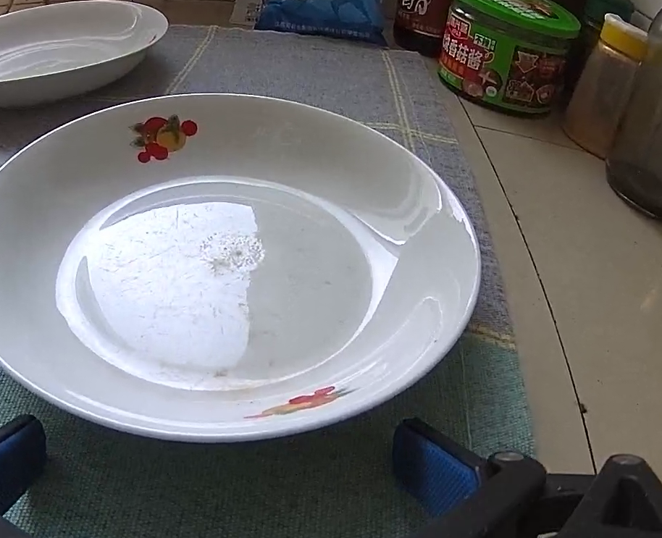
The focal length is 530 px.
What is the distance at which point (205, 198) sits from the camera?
22.7 centimetres

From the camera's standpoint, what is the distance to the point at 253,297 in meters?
0.189

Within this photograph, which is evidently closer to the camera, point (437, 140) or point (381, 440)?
point (381, 440)

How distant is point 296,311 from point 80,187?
0.354 ft

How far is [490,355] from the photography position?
190 millimetres

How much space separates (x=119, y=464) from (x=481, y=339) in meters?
0.132

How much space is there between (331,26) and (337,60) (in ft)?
0.169

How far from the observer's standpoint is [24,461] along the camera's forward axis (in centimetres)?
11.0

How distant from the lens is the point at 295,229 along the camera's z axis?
219 mm

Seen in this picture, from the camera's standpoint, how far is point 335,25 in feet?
1.378

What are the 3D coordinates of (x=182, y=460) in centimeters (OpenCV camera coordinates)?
(-4.1, 5.4, 14.3)

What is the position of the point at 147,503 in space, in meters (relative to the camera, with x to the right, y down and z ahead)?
(-0.048, 0.064, 0.131)

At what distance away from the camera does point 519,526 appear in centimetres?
7.9

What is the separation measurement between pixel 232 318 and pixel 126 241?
2.30 inches

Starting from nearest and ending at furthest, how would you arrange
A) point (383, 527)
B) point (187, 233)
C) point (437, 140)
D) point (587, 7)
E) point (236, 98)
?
point (383, 527) → point (187, 233) → point (236, 98) → point (437, 140) → point (587, 7)

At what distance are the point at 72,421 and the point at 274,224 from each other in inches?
4.46

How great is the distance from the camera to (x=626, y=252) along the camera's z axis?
0.875 feet

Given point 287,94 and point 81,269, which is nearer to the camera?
point 81,269

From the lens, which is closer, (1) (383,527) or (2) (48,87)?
(1) (383,527)

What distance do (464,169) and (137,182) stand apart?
0.173 m

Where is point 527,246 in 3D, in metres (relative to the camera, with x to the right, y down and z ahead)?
(0.097, -0.012, 0.253)

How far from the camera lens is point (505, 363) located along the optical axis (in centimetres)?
18.8

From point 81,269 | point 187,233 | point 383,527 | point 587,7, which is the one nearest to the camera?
point 383,527
